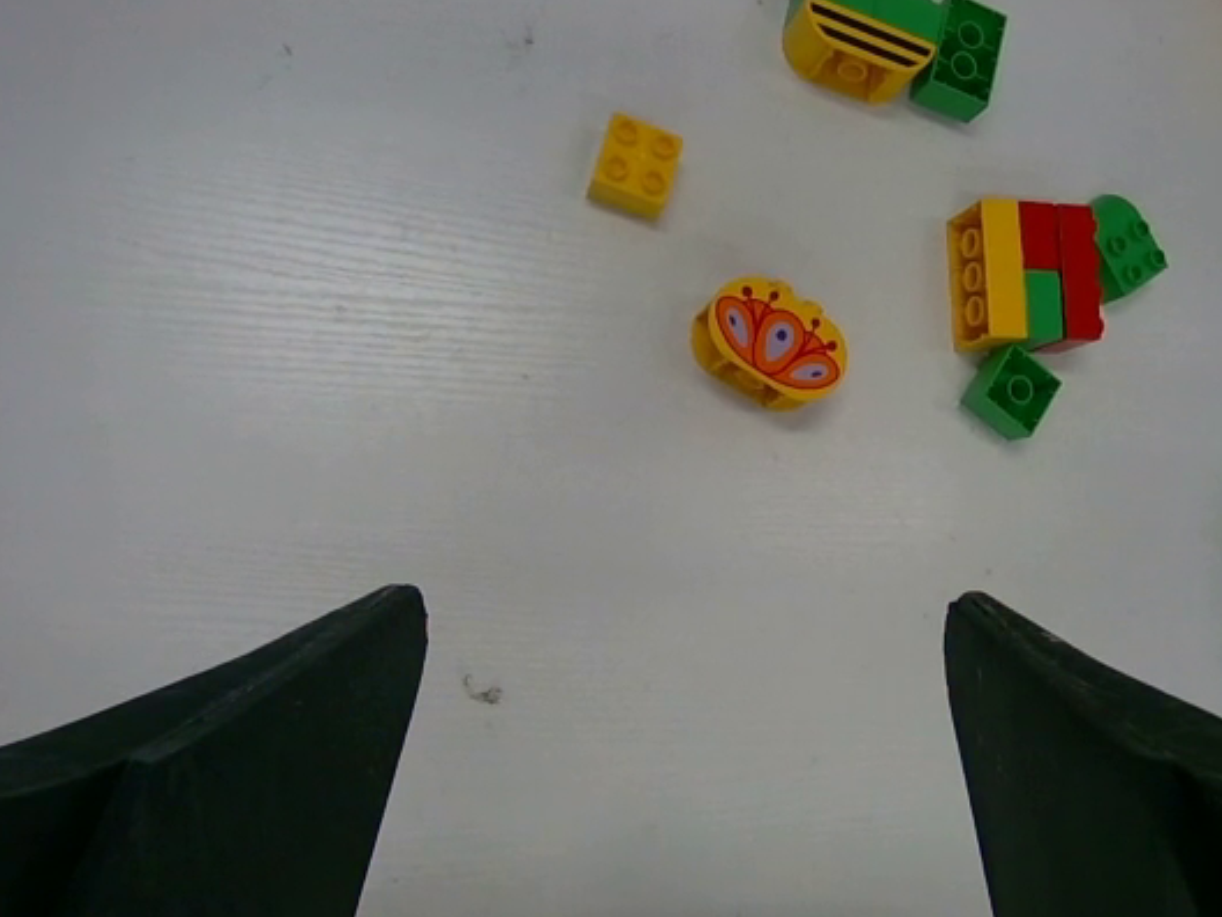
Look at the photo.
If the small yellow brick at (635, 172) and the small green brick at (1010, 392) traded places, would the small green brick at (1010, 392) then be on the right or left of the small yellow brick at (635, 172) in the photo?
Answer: Left.
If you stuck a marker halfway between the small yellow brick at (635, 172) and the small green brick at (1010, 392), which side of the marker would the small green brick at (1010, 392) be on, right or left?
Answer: Right.
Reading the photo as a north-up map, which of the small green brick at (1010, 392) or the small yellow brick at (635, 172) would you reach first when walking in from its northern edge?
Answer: The small yellow brick.
